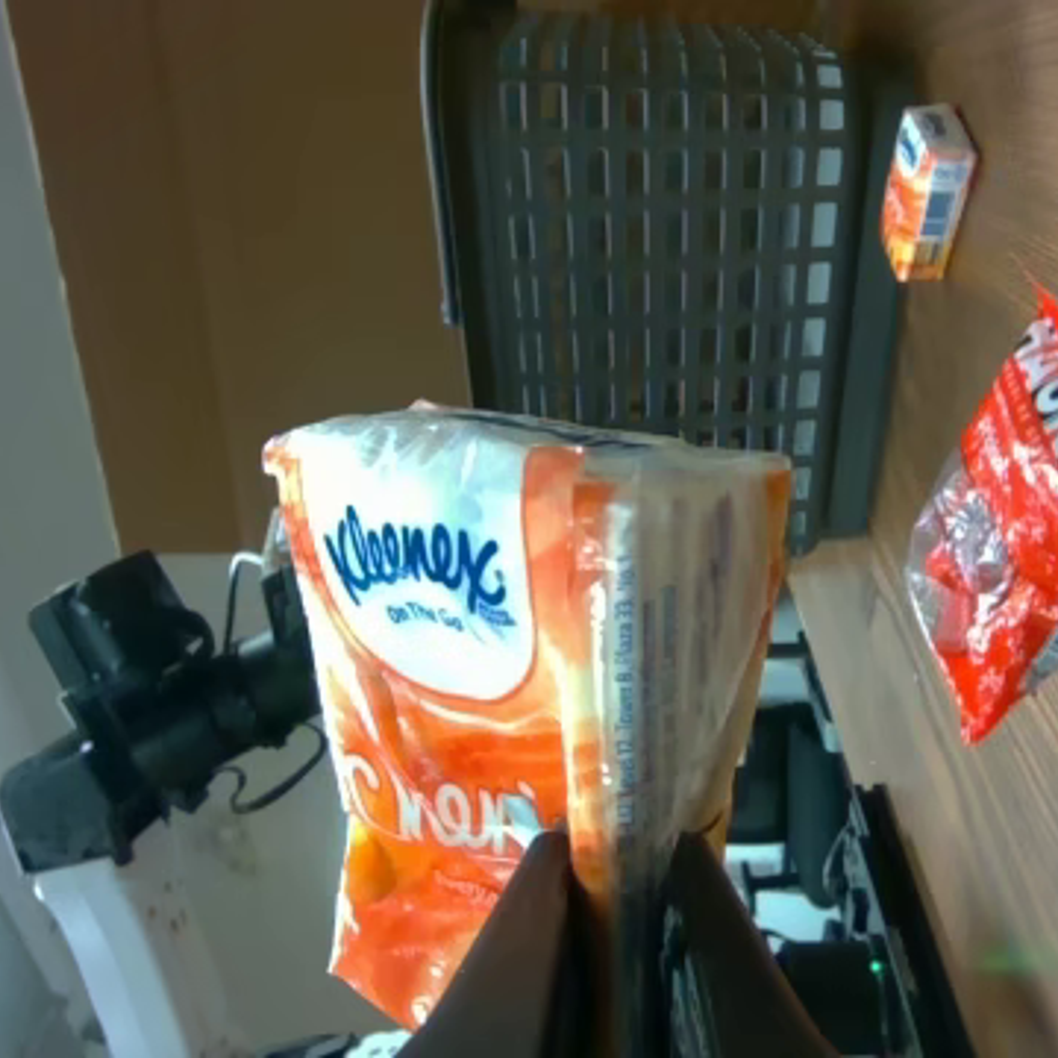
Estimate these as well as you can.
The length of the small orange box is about 8.6 centimeters.
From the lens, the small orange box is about 45.8 centimeters away.
